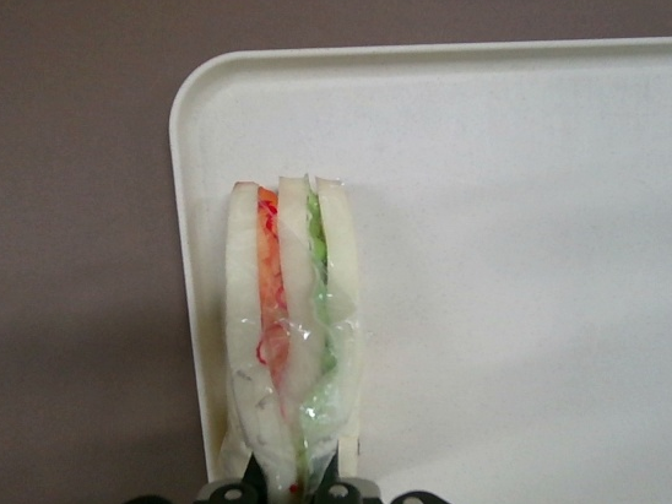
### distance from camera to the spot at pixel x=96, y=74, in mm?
220 mm

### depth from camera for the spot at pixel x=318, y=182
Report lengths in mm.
174 mm

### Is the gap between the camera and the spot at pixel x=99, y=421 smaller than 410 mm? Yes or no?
Yes

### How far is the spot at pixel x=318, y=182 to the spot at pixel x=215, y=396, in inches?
4.5 in

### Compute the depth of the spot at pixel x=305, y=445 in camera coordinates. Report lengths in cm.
12.4 cm

